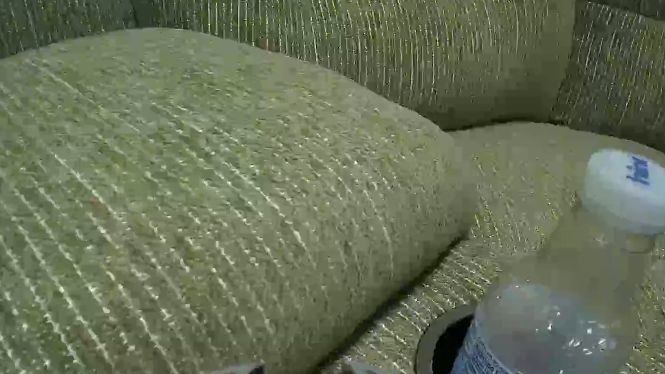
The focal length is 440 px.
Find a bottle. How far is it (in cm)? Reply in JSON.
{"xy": [551, 334], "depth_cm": 16.7}
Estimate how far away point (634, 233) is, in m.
0.135
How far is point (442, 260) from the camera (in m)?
0.285
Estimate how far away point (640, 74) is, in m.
0.607
